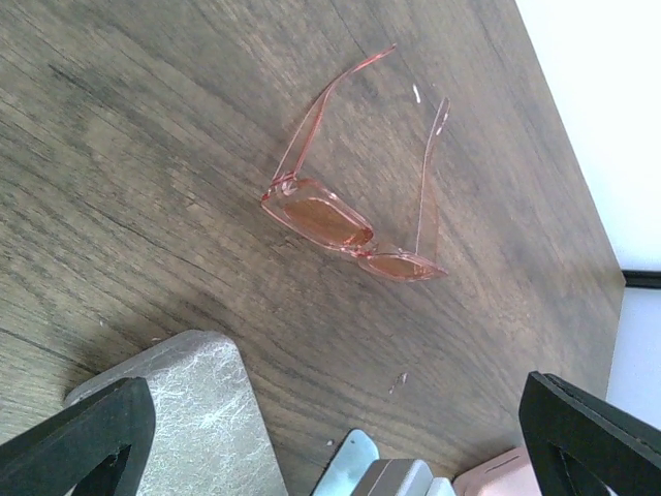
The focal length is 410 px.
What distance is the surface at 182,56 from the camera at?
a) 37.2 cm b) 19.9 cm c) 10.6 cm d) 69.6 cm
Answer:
b) 19.9 cm
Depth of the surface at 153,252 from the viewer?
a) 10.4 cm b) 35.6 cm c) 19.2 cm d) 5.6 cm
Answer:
c) 19.2 cm
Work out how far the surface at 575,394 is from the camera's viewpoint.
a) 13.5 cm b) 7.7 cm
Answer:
b) 7.7 cm
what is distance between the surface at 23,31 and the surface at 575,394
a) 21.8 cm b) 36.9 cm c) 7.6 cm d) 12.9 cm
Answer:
a) 21.8 cm
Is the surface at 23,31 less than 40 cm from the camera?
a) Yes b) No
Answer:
a) Yes
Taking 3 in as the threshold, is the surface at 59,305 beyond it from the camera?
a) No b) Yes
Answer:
b) Yes
